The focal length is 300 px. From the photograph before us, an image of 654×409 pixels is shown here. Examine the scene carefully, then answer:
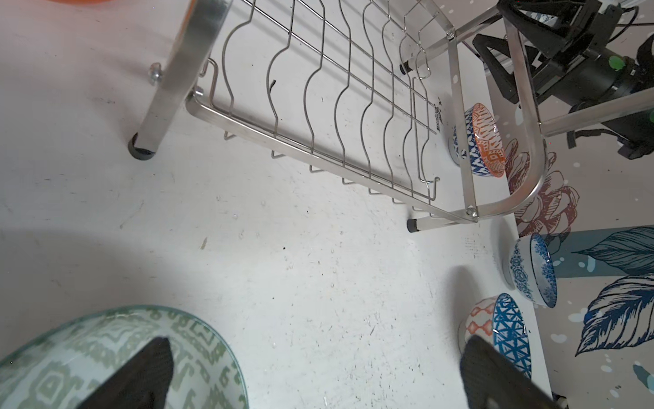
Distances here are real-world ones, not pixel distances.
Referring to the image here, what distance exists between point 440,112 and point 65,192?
0.51 metres

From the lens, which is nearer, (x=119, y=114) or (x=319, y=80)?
(x=119, y=114)

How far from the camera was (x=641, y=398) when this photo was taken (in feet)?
1.92

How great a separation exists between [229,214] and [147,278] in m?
0.07

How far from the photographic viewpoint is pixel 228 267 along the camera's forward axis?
0.720ft

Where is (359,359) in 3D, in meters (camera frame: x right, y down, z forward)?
(0.030, 0.133, 0.293)

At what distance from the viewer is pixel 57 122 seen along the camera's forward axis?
16.2cm

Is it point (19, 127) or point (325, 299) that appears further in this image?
point (325, 299)

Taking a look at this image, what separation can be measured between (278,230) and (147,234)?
99 mm

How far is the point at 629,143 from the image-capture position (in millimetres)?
327

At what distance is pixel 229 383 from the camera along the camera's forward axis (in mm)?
160

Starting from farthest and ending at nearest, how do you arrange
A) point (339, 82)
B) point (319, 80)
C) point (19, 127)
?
point (339, 82)
point (319, 80)
point (19, 127)

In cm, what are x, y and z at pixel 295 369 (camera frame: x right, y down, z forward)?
(-2.5, 12.0, 24.5)

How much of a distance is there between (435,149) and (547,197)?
1.309 ft

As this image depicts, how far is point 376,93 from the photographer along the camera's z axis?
0.37 meters

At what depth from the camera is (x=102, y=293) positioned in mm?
168

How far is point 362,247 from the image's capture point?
0.32 m

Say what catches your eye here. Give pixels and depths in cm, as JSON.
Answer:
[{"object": "blue-floral bowl", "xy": [528, 274], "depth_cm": 51.1}]
